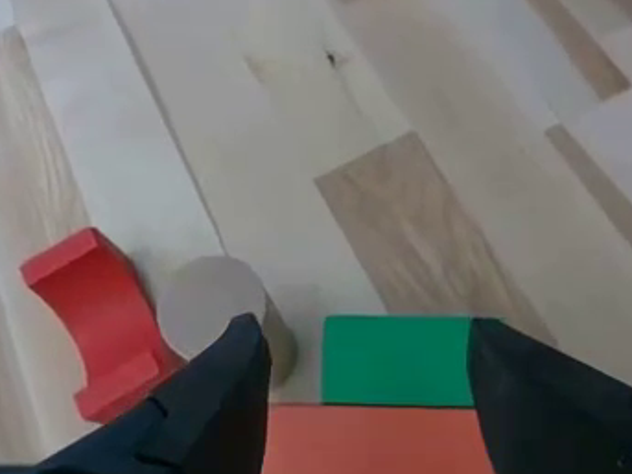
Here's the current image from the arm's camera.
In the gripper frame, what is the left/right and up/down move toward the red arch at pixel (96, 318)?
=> 8.8cm left, 4.2cm down.
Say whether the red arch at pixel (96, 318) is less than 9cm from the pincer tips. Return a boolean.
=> False
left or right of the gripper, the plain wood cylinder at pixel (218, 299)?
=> Left.
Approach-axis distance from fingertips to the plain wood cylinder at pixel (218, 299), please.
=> 5.1cm.
